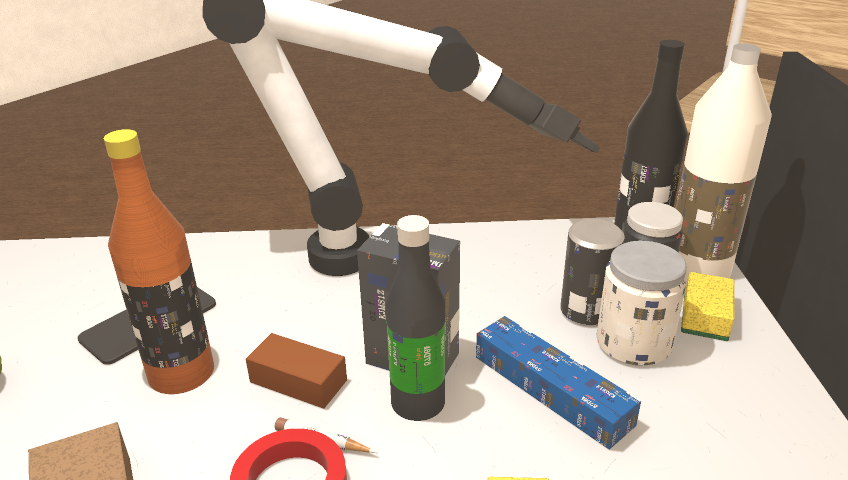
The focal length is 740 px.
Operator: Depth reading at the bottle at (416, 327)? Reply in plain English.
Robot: The camera sees the bottle at (416, 327) at a depth of 28.6 inches.
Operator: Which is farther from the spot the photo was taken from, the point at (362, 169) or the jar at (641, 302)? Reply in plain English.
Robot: Between the jar at (641, 302) and the point at (362, 169), the one that lies farther from the camera is the point at (362, 169).
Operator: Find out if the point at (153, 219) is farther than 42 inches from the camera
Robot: no
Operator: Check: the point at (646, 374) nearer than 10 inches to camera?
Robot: no
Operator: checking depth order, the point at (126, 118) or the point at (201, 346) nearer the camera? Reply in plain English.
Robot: Checking the point at (126, 118) against the point at (201, 346), the one with less depth is the point at (201, 346).
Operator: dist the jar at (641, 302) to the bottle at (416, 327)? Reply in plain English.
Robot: Going straight from the jar at (641, 302) to the bottle at (416, 327) covers 10.2 inches.
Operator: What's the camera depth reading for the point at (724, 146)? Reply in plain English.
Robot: The camera is separated from the point at (724, 146) by 35.0 inches.
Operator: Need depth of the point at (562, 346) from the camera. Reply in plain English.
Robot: Relative to the camera, the point at (562, 346) sits at a depth of 35.2 inches.
